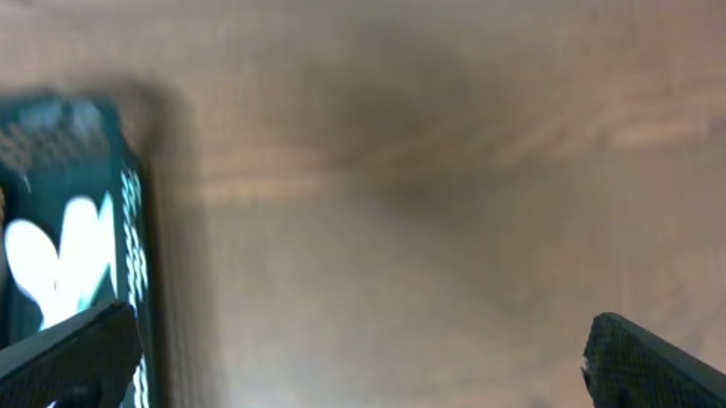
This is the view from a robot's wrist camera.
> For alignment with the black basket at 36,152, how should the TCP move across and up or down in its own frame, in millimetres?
246 millimetres left and 66 millimetres down.
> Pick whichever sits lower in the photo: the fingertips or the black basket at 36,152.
The fingertips.
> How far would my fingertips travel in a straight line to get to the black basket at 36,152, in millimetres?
~363 millimetres.
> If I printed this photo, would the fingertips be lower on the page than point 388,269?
Yes.
